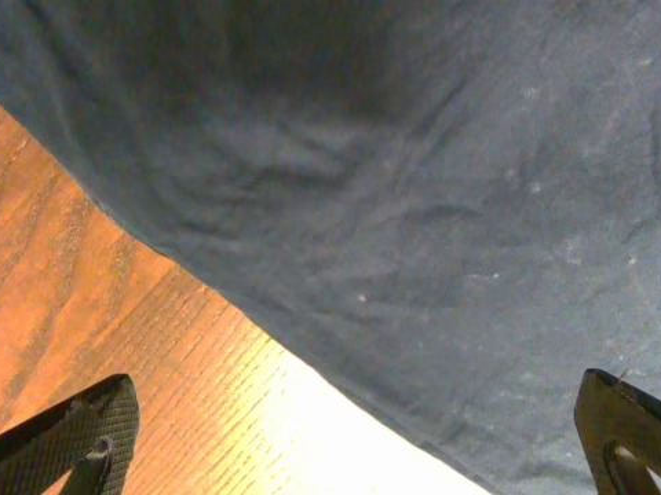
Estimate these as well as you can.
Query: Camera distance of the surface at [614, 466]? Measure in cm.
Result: Its depth is about 7.7 centimetres.
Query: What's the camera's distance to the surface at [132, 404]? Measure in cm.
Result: Looks like 10.1 centimetres.
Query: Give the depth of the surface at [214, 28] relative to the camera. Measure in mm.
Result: That's 167 millimetres.
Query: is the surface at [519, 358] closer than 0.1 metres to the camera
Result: no
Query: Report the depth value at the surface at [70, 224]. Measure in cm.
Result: About 18.9 centimetres.
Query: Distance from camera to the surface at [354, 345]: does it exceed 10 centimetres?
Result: yes
